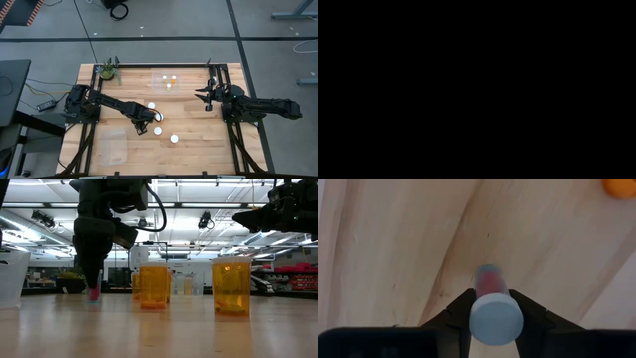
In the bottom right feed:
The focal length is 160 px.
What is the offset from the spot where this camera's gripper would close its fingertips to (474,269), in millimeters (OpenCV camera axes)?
(-13, -19, 29)

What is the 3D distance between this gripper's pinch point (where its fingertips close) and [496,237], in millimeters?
51

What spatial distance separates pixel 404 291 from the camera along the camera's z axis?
0.141 meters

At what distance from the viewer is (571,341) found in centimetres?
4.6

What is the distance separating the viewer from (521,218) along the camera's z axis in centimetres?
12.7

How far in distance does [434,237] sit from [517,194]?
73 millimetres

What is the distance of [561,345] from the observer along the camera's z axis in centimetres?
5.0

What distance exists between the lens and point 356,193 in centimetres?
11.5

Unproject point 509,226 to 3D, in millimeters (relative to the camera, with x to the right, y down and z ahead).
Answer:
(25, -35, 129)

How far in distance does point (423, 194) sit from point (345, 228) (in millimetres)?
66

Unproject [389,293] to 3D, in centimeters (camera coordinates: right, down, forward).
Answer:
(-7.8, 2.0, 14.0)

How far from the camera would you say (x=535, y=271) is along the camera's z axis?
5.62 inches

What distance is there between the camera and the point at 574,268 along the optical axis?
5.65 inches

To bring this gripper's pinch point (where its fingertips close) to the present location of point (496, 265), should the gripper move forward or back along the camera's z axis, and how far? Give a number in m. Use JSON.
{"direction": "forward", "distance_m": 0.029}

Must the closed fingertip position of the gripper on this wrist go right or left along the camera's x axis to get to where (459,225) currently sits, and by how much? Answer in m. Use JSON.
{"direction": "left", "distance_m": 0.024}

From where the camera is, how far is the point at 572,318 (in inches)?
6.34

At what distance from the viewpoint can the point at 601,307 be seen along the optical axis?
0.159 metres

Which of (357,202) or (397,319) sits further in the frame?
(397,319)

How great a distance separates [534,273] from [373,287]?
0.465 ft

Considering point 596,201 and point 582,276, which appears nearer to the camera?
point 596,201

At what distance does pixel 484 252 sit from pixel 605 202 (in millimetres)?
103

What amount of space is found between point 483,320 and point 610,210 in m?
0.138

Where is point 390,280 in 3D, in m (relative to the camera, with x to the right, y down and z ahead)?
(-0.075, 0.008, 0.137)

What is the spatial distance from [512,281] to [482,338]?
7.9cm
